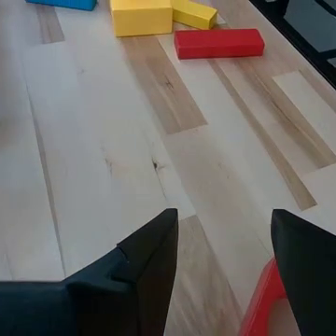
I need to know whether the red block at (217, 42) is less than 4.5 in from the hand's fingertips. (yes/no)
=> No
